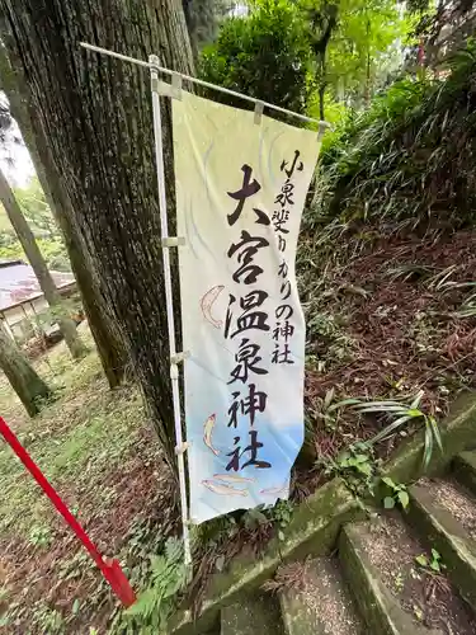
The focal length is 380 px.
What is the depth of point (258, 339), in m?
1.446
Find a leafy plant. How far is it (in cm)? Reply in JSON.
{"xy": [403, 419], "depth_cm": 166.4}
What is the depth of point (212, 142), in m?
1.191
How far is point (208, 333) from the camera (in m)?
1.354
